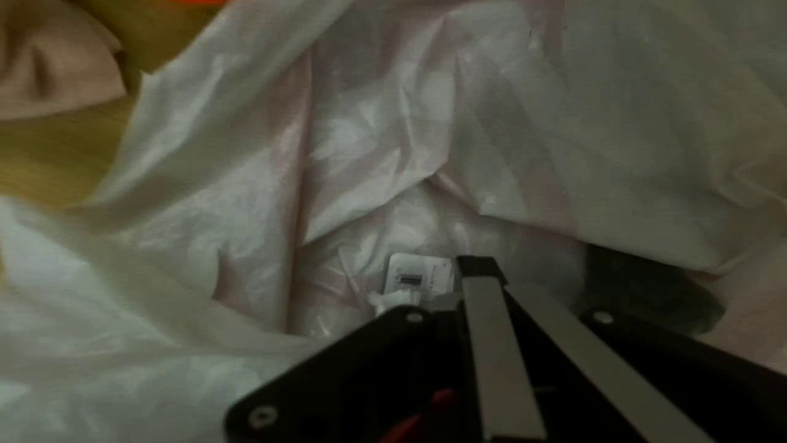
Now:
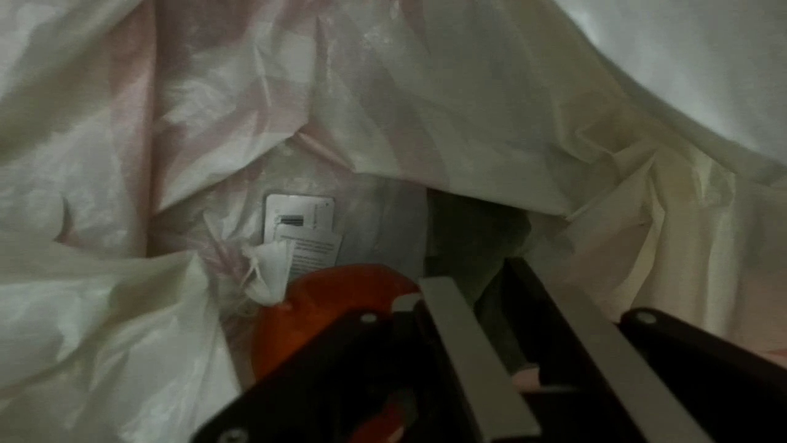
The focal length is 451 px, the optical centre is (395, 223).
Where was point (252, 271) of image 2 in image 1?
hidden
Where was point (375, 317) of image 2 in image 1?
on the gripper
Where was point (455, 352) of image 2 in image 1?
on the gripper
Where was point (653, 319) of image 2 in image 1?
on the gripper
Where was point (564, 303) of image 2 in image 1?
on the gripper
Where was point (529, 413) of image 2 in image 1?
on the gripper
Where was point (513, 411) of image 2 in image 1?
on the gripper
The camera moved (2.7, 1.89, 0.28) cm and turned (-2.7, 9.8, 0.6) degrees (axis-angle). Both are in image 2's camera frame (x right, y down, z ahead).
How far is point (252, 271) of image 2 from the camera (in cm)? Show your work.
Same point in image 1: hidden, so can't triangulate
Estimated depth ≈ 20.9 cm
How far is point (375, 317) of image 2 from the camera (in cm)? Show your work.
Same point in image 1: it moves with the camera, so can't triangulate
Estimated depth ≈ 11.8 cm
